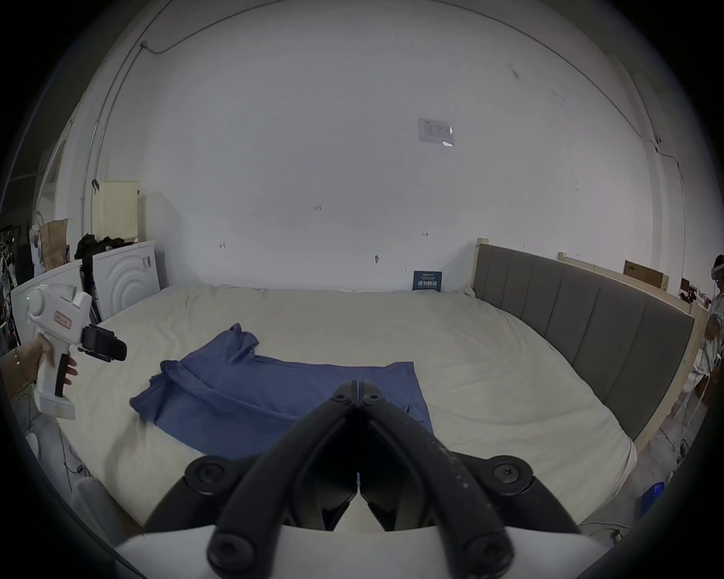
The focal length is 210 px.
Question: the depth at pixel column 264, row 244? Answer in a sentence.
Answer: From where the picture was taken, pixel column 264, row 244 is about 116.5 centimeters away.

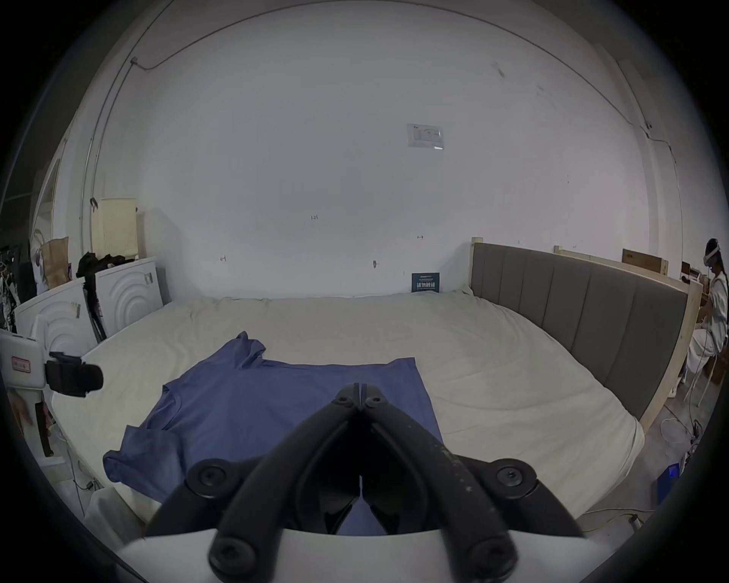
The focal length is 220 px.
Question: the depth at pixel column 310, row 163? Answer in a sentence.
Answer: From where the picture was taken, pixel column 310, row 163 is about 107.1 centimeters away.

